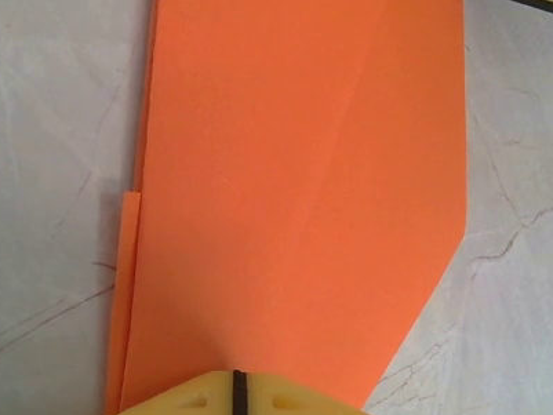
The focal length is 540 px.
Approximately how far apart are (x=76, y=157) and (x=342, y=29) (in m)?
0.07

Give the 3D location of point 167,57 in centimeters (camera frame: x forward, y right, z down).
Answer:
(8.9, -1.8, -2.5)

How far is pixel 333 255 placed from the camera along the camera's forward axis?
0.12 meters

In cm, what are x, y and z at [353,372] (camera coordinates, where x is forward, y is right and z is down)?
(12.1, 1.7, 3.6)

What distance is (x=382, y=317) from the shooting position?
128 mm

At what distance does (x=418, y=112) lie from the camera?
0.14 metres

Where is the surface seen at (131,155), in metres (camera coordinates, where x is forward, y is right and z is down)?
(0.085, -0.023, -0.008)

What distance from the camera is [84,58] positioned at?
0.264 feet

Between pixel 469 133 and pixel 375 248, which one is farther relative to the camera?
pixel 469 133

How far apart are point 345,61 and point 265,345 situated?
0.204 ft

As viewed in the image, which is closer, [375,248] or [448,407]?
[375,248]

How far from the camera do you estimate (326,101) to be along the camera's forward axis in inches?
4.51

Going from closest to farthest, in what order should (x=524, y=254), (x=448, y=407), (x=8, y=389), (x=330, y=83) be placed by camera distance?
(x=8, y=389) < (x=330, y=83) < (x=448, y=407) < (x=524, y=254)

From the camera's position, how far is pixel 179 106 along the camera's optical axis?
0.09 meters

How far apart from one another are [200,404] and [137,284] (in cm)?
2.1

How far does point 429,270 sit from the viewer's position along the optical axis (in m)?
0.14

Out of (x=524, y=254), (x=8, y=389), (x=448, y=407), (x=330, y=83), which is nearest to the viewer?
(x=8, y=389)

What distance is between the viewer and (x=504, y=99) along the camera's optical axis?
0.17m

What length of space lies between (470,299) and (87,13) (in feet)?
0.41

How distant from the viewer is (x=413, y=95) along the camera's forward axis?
13.6 cm

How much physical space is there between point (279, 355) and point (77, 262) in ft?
0.15

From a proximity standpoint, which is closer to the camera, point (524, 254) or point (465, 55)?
point (465, 55)

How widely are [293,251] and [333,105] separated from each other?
33 mm
